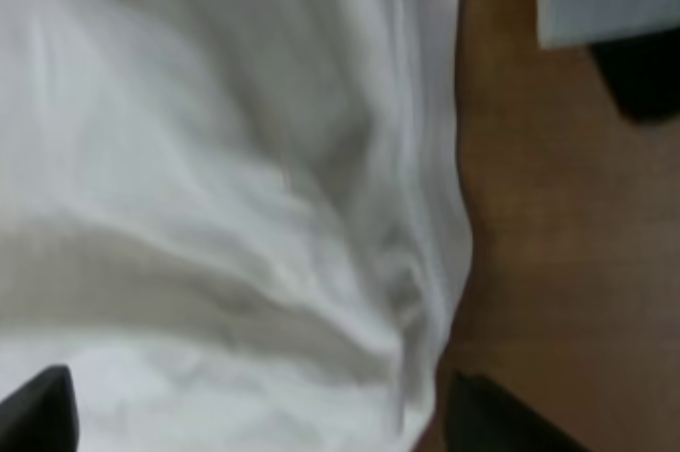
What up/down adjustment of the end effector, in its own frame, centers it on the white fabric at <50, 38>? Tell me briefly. It's 3.1 centimeters up in the gripper's frame.
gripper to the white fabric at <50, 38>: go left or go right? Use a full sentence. Compared with the jaws, the white fabric at <50, 38> is off to the left.
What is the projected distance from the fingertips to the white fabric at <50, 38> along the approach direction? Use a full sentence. The forward offset of the white fabric at <50, 38> from the gripper's fingertips along the gripper's axis is 9.5 centimeters.
